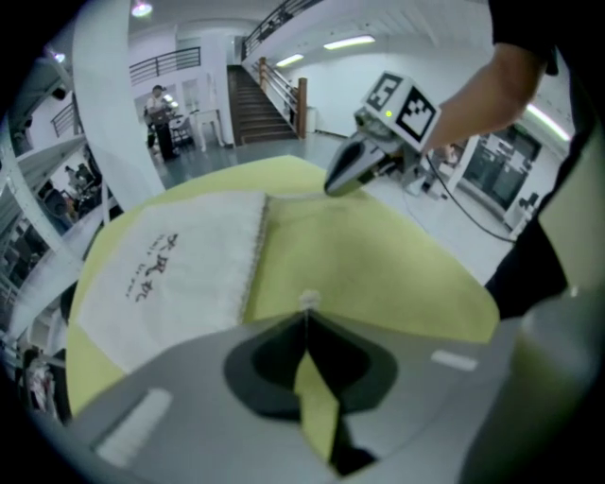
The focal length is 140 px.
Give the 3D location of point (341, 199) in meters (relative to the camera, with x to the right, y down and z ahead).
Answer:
(0.067, -0.077, 0.244)

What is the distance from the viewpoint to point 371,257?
16.4 cm

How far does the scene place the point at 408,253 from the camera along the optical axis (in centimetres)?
17.1

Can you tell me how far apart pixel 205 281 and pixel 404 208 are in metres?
1.83

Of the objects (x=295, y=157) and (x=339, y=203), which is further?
(x=295, y=157)

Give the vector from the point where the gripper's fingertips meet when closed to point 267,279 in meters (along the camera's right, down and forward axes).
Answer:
(-0.045, -0.017, 0.029)

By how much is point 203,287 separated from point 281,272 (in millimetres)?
80

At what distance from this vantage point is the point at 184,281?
0.398ft

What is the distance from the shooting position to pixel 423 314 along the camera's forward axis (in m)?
0.12

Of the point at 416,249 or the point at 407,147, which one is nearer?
the point at 407,147

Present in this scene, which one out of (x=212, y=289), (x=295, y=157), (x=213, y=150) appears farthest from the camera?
(x=213, y=150)

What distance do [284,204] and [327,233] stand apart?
0.09m

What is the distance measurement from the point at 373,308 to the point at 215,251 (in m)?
0.18

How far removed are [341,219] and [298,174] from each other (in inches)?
6.94

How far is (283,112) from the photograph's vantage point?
2.79 m

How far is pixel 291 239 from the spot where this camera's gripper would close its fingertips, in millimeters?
91

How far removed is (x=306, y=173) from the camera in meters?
0.32

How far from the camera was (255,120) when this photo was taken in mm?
2363

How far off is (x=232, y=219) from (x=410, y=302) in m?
0.23

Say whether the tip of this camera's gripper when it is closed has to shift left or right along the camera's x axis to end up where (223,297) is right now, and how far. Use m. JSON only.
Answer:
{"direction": "left", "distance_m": 0.081}

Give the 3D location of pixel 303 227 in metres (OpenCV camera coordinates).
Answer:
(-0.001, -0.021, 0.192)

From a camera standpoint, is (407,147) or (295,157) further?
(295,157)

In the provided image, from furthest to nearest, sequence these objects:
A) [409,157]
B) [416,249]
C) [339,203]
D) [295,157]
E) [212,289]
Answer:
[295,157]
[339,203]
[416,249]
[409,157]
[212,289]

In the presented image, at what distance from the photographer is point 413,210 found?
1404 mm

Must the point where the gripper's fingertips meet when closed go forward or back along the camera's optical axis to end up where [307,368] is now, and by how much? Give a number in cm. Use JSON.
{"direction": "back", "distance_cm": 2.1}

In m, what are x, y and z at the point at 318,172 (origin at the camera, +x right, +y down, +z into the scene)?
(0.033, -0.172, 0.324)

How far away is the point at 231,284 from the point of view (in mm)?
122
